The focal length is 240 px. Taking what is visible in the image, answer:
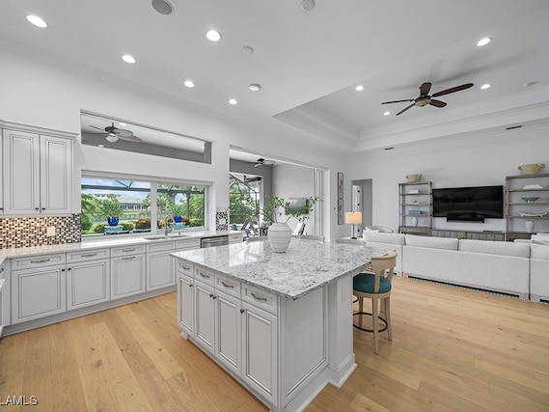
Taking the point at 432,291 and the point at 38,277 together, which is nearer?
the point at 38,277

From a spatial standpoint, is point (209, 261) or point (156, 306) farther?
point (156, 306)

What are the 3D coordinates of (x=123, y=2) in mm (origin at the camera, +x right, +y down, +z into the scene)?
(-1342, -1809, 2174)

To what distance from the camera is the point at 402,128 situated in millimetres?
6213

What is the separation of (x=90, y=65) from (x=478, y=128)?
7.20m

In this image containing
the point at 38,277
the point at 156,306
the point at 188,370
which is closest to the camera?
the point at 188,370

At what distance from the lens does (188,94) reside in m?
3.88

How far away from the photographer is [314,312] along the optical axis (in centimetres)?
178

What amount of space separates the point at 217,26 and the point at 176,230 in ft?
11.0

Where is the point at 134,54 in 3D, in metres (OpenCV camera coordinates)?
(-1.66, -1.81, 2.91)

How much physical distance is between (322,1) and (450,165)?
6127 mm

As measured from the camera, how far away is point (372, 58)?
2882 millimetres

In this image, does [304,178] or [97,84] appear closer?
[97,84]

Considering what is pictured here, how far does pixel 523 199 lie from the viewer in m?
5.38

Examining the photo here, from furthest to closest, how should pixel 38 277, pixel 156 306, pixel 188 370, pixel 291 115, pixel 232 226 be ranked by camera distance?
pixel 232 226 → pixel 291 115 → pixel 156 306 → pixel 38 277 → pixel 188 370

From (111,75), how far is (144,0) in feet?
5.48

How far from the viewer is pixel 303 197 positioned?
8.72 metres

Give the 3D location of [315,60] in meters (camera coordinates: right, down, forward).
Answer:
(0.52, -1.79, 2.96)

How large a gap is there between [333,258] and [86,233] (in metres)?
3.57

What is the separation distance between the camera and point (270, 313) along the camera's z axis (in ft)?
5.08

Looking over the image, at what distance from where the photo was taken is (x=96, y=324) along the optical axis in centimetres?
288

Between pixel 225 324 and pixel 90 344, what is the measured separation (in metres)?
1.61

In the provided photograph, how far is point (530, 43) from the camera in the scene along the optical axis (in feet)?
10.3
